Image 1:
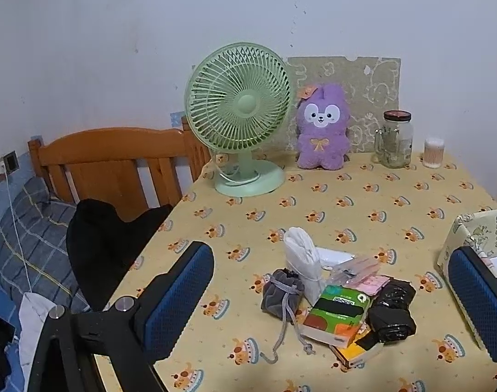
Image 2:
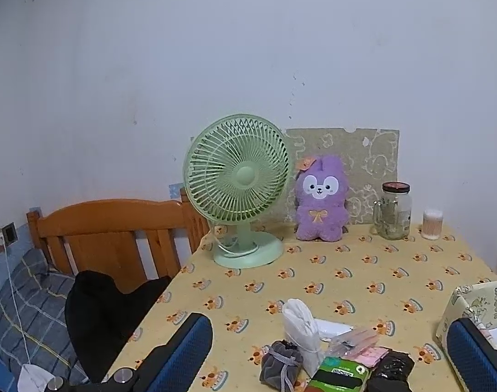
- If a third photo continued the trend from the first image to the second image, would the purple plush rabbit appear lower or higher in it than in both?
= lower
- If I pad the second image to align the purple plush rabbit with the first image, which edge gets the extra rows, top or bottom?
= bottom
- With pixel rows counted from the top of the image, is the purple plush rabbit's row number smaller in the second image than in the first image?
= no
